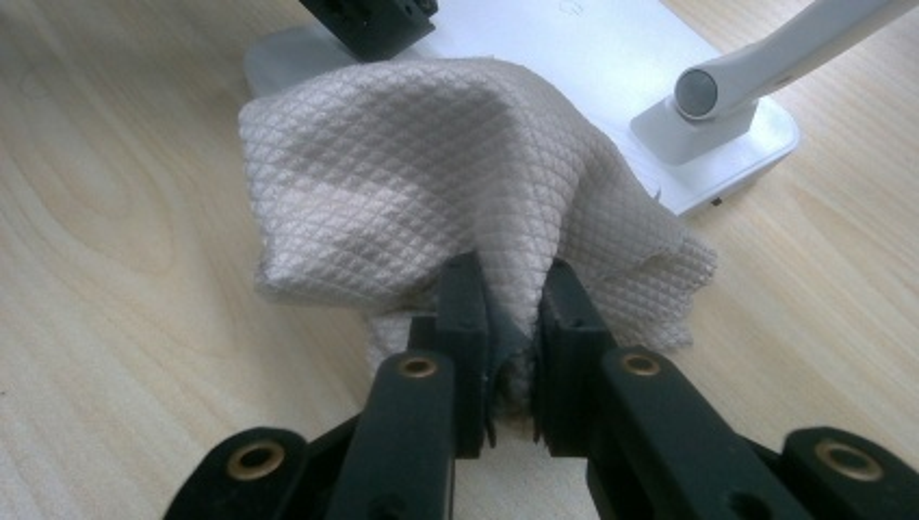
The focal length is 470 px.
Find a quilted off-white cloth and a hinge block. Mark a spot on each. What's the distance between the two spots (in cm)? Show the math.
Quilted off-white cloth: at (434, 163), depth ~ 8.3 cm
Hinge block: at (707, 102), depth ~ 13.3 cm
Offset across the image ~ 8.0 cm
Depth offset = 13.3 - 8.3 = 5.0 cm
Straight-line distance = sqrt(offset across the image**2 + depth offset**2) = sqrt(8.0**2 + 5.0**2) = 9.4 cm
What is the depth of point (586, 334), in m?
0.072
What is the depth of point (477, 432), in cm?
7.4
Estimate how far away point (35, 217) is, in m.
0.127
